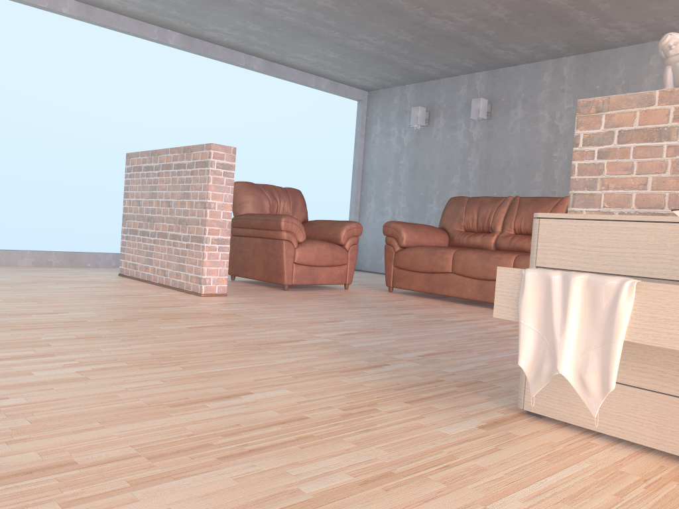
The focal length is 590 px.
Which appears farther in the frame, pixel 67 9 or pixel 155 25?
pixel 155 25

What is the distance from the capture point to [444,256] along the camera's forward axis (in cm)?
490

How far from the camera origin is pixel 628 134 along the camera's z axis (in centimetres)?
201

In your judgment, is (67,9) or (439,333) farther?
(67,9)

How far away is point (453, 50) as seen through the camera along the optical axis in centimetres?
607

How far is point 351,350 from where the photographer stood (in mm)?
2559

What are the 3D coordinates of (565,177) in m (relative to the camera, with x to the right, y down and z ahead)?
(2.29, -0.78, 5.98)

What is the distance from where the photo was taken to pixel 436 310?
4.25m

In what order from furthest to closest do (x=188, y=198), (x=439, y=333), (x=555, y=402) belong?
(x=188, y=198), (x=439, y=333), (x=555, y=402)

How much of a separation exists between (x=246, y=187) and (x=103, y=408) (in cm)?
394

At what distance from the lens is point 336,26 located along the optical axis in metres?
5.60

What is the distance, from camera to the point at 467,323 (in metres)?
3.68

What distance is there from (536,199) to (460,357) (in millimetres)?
3019

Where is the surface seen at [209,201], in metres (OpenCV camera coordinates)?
(-0.89, -0.37, 4.03)

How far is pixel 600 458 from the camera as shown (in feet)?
4.77

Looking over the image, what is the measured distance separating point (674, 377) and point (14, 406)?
5.51ft

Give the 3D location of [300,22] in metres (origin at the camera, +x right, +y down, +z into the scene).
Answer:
(-0.37, -2.20, 5.57)

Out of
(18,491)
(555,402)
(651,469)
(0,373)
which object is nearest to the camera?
(18,491)

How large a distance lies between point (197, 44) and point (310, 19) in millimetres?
1502

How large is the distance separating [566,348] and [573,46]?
5105mm

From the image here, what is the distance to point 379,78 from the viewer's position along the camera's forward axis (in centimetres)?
736

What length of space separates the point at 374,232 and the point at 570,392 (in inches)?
248

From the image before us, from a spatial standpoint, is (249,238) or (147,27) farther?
(147,27)
